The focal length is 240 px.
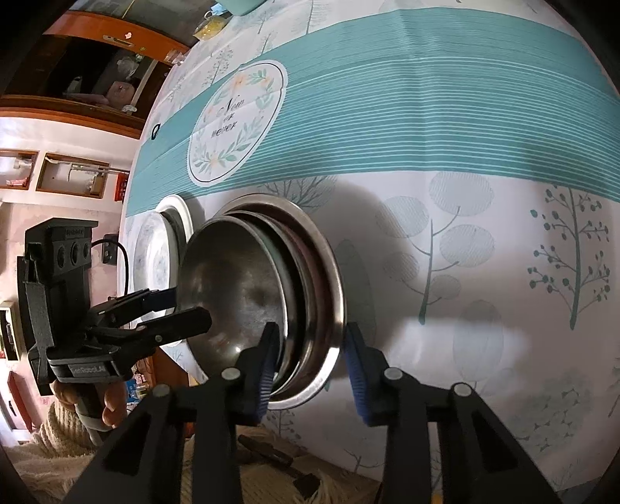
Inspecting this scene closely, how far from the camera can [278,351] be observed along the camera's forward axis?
4.01 inches

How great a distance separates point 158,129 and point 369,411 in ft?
2.19

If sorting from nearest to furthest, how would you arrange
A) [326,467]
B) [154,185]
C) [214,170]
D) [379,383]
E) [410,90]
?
[379,383] → [410,90] → [326,467] → [214,170] → [154,185]

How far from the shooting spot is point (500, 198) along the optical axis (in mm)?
109

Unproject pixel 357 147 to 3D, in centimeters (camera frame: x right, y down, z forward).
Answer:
(3.5, -9.2, 16.3)

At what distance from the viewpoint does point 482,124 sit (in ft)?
0.36

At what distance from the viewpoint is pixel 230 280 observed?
0.499 ft

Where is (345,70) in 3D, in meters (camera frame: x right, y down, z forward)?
(0.032, -0.187, 0.167)

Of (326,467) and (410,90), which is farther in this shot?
(326,467)

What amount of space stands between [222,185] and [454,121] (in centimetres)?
24.1

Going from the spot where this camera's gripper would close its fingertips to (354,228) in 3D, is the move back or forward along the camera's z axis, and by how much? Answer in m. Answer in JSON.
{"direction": "forward", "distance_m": 0.035}

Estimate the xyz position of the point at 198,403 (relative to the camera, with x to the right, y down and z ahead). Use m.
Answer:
(-0.038, 0.046, 0.063)

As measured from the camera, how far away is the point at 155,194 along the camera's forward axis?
1.237 feet

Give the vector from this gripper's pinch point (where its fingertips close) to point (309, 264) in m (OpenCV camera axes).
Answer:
(-0.002, -0.038, -0.012)

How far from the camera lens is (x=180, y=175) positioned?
0.32 m

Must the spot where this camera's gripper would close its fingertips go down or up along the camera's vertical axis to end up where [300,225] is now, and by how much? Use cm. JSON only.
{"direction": "up", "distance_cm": 5.9}

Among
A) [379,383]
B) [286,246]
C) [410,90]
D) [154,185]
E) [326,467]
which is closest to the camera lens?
[379,383]

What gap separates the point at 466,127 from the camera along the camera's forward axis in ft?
0.39

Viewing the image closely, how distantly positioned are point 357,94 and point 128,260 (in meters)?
0.60

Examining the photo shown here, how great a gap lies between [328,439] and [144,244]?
383 mm

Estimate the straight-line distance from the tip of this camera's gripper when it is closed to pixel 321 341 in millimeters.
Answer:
14

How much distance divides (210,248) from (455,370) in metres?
0.18

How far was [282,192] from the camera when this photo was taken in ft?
0.66

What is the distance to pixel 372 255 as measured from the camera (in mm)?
156

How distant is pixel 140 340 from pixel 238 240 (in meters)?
0.09

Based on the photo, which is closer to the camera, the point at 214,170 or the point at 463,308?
the point at 463,308

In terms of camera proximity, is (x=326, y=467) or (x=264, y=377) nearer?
(x=264, y=377)
